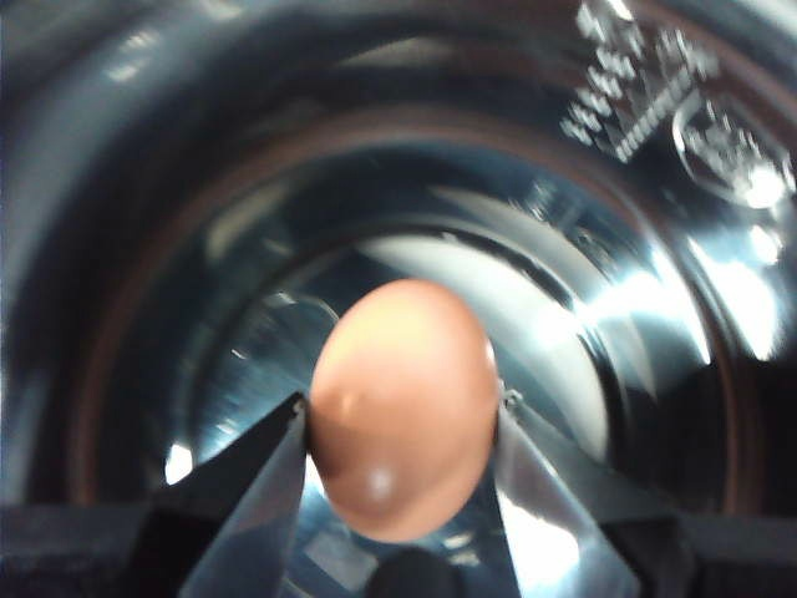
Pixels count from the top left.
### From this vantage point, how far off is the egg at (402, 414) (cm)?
That's 10.9 centimeters.

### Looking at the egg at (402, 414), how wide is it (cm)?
Best guess: 4.0 centimeters.

